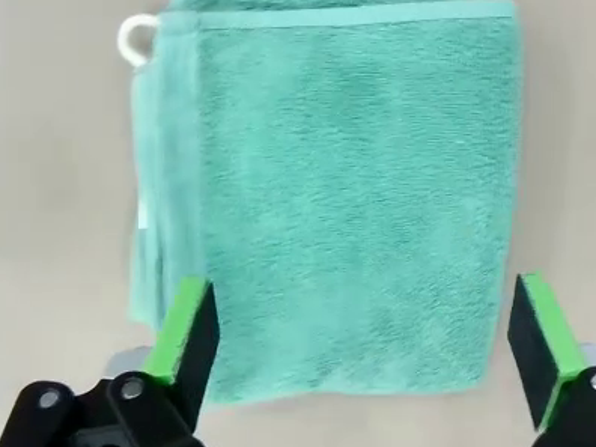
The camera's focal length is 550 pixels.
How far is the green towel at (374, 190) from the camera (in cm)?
24.9
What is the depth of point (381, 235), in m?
0.242
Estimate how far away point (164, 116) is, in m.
0.239
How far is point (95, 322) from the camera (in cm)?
28.1
